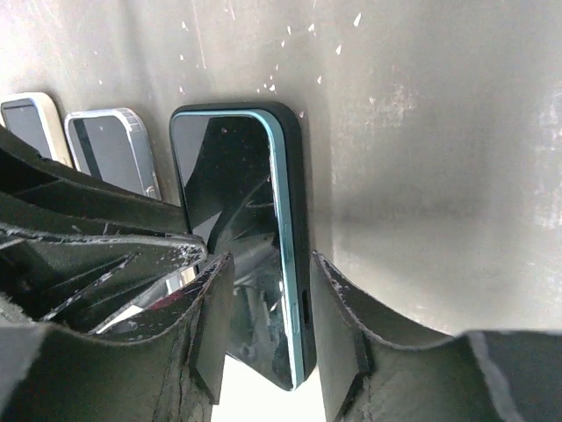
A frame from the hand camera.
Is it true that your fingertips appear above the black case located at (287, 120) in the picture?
No
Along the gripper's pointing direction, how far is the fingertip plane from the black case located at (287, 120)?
3.8 centimeters
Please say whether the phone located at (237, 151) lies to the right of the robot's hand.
No
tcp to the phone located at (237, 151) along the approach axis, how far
3.5 centimeters
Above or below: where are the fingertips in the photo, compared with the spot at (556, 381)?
Above
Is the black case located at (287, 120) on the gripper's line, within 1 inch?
No
